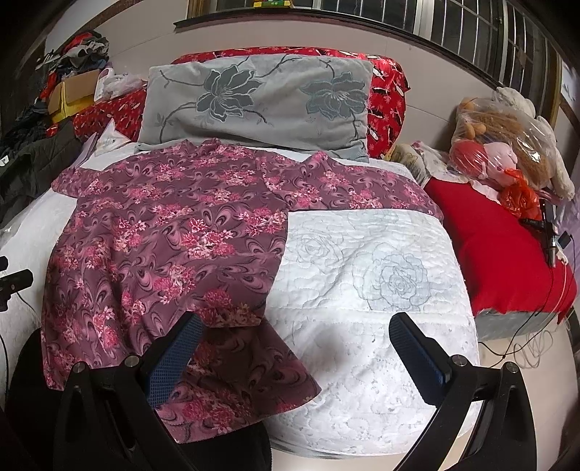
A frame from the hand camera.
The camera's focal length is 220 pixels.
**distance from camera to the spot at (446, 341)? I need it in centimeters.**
21.5

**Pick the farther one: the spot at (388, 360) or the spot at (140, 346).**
spot at (388, 360)

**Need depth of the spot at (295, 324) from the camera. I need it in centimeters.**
22.1

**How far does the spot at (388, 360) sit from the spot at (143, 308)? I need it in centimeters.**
27.1

